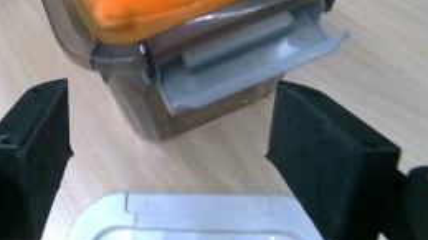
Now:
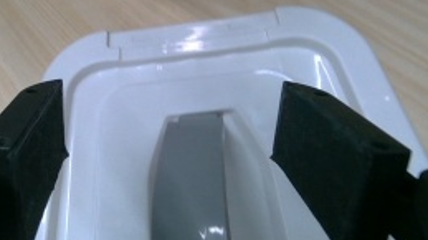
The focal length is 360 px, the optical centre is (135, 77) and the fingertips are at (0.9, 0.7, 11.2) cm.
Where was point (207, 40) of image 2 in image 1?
[211, 216]
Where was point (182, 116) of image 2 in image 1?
out of view
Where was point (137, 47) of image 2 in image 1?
[151, 213]
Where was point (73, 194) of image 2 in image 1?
out of view
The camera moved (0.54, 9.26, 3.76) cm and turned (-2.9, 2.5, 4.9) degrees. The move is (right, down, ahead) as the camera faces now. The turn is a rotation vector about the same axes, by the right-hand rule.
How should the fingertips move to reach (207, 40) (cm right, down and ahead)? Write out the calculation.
In image 1: (211, 216)
Lens distortion: small
Corrected for the turn = (211, 216) rotated by (2.9, -2.5, -4.9) degrees = (204, 188)
Shift in y = 188 - 40 = 148 px
Pixels from centre = 188 - 77 = 111 px
Depth = (focal length * move down - pixels from centre * move ahead) / shift = (360 * 9.26 - 111 * 3.76) / 148 = (3333.6 - 417.36) / 148 = 2916.24 / 148 = 19.7 cm
Right of the camera = (x - centre x) * depth / focal length = (207 - 135) * 19.7 / 360 = 3.9 cm
Down from the camera = (y - centre y) * depth / focal length = (40 - 77) * 19.7 / 360 = -2.0 cm
Offset = (right, down, depth) - fingertips = (3.9, -2.0, 19.7) - (0.9, 0.7, 11.2) = (3.0, -2.7, 8.5) cm
Is that point where the fingertips would close? no
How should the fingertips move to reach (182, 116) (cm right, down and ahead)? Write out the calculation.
In image 1: out of view, so can't triangulate
Depth by eye ~ 16.4 cm
Right of the camera = (x - centre x) * depth / focal length = (182 - 135) * 16.4 / 360 = 2.1 cm
Down from the camera = (y - centre y) * depth / focal length = (116 - 77) * 16.4 / 360 = 1.8 cm
Offset = (right, down, depth) - fingertips = (2.1, 1.8, 16.4) - (0.9, 0.7, 11.2) = (1.2, 1.1, 5.2) cm
Is that point where the fingertips would close? no
